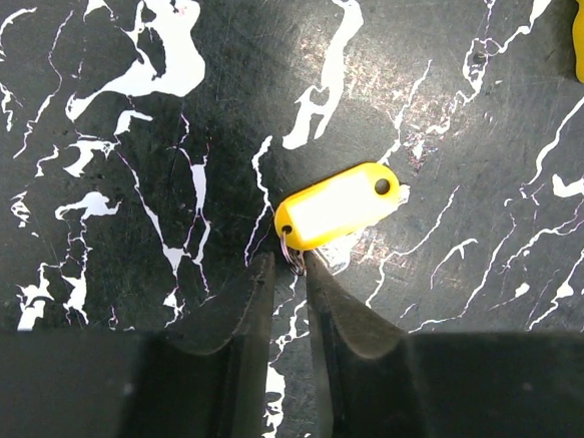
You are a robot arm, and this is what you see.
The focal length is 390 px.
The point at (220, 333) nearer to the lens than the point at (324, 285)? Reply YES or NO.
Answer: YES.
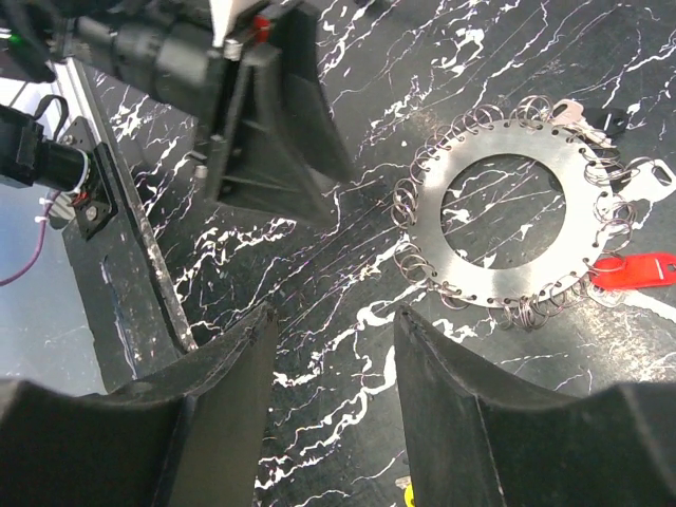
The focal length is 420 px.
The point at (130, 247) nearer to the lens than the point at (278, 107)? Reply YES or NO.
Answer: NO.
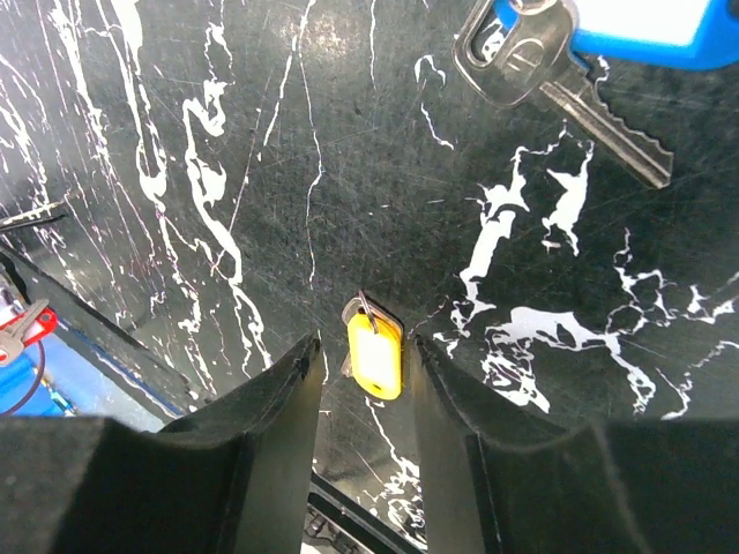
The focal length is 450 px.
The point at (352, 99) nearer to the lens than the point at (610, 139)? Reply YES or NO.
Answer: NO.
